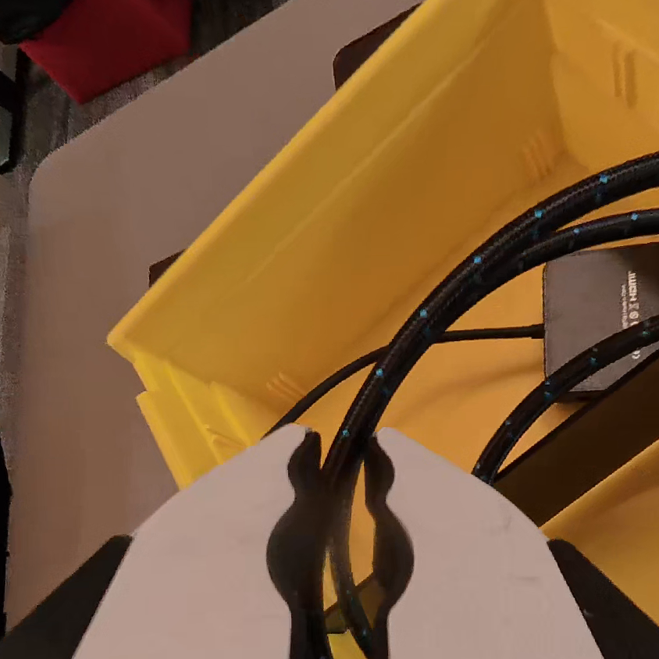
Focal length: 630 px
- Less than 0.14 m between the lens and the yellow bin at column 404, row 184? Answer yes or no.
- no
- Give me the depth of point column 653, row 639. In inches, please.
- 2.8 in
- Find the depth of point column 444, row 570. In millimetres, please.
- 83 mm
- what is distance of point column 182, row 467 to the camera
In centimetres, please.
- 21.8 cm
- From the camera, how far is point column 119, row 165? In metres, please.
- 0.497 m
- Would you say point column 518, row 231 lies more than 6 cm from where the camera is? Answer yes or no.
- yes
